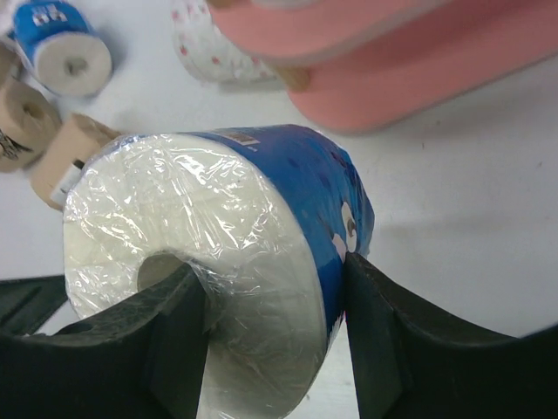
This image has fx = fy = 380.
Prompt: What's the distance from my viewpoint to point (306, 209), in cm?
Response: About 11.9 cm.

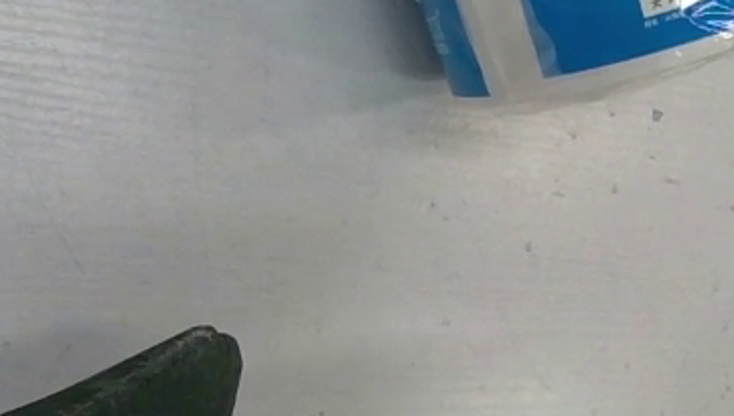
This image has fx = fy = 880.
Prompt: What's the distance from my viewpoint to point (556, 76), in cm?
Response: About 17.8 cm.

